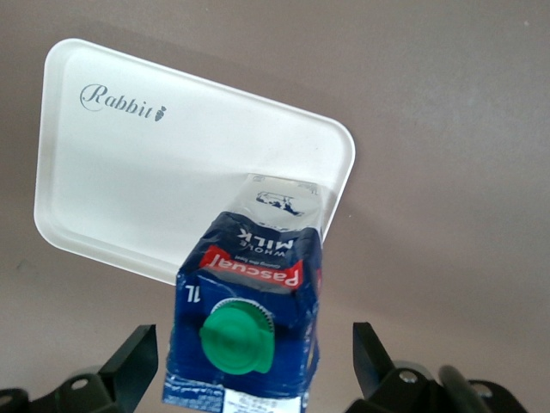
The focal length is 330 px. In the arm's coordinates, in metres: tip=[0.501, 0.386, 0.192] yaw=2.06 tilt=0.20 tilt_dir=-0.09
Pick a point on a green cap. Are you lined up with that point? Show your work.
Green cap: pixel (235, 342)
Where the gripper would land: (255, 329)
Gap right in the picture ≈ -0.003 m
Gap up in the picture ≈ 0.011 m (measured parallel to the ground, though from here the point appears below the landing spot)
Picture right, in the arm's axes = (cos(yaw), sin(yaw)) = (cos(2.06), sin(2.06)) = (-0.470, 0.883)
Picture up, in the arm's axes = (-sin(yaw), cos(yaw)) = (-0.883, -0.470)
Move = gap right · picture right + gap up · picture up = -0.003 · (-0.470, 0.883) + 0.011 · (-0.883, -0.470) = (-0.008, -0.008) m
Goal = tip + move = (0.501, 0.386) + (-0.008, -0.008) = (0.493, 0.378) m
Length of the move = √((-0.008)² + (-0.008)²) = 0.011 m
Lined up (within 0.02 m)? 0.011 < 0.02, so yes
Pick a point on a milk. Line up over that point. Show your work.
Milk: pixel (248, 301)
Where the gripper would land: (255, 329)
Gap right in the picture ≈ 0.001 m
Gap up in the picture ≈ 0.025 m
Picture right, in the arm's axes = (cos(yaw), sin(yaw)) = (cos(2.06), sin(2.06)) = (-0.470, 0.883)
Picture up, in the arm's axes = (-sin(yaw), cos(yaw)) = (-0.883, -0.470)
Move = gap right · picture right + gap up · picture up = 0.001 · (-0.470, 0.883) + 0.025 · (-0.883, -0.470) = (-0.023, -0.011) m
Goal = tip + move = (0.501, 0.386) + (-0.023, -0.011) = (0.478, 0.375) m
Length of the move = √((-0.023)² + (-0.011)²) = 0.025 m
Lined up already (within 0.02 m)? 0.025 ≥ 0.02, so no
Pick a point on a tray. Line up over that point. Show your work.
Tray: pixel (188, 171)
Where the gripper would land: (255, 329)
Gap right in the picture ≈ -0.098 m
Gap up in the picture ≈ 0.044 m
Picture right, in the arm's axes = (cos(yaw), sin(yaw)) = (cos(2.06), sin(2.06)) = (-0.470, 0.883)
Picture up, in the arm's axes = (-sin(yaw), cos(yaw)) = (-0.883, -0.470)
Move = gap right · picture right + gap up · picture up = -0.098 · (-0.470, 0.883) + 0.044 · (-0.883, -0.470) = (0.007, -0.107) m
Goal = tip + move = (0.501, 0.386) + (0.007, -0.107) = (0.508, 0.279) m
Length of the move = √(0.007² + (-0.107)²) = 0.107 m
Lined up already (within 0.02 m)? 0.107 ≥ 0.02, so no
